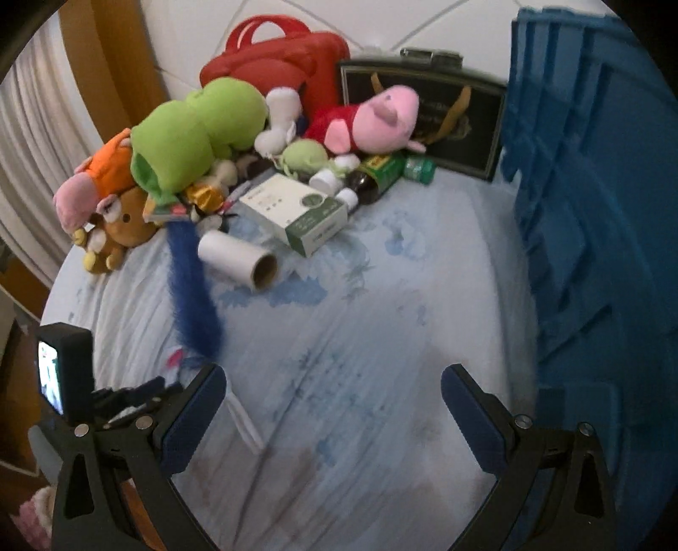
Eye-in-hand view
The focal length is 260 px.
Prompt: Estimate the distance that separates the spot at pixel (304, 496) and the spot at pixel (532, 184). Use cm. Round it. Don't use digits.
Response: Thirty-three centimetres

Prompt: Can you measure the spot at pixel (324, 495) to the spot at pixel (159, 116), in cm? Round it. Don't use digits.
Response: Forty-eight centimetres

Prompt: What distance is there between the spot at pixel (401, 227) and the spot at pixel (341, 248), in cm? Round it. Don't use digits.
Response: Eight centimetres

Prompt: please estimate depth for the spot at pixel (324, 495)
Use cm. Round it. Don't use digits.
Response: Seventeen centimetres

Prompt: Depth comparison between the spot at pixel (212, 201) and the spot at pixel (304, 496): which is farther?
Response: The spot at pixel (212, 201)

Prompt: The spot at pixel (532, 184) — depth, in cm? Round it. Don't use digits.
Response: Seventeen centimetres

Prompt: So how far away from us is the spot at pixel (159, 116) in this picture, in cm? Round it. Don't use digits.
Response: Twenty-four centimetres

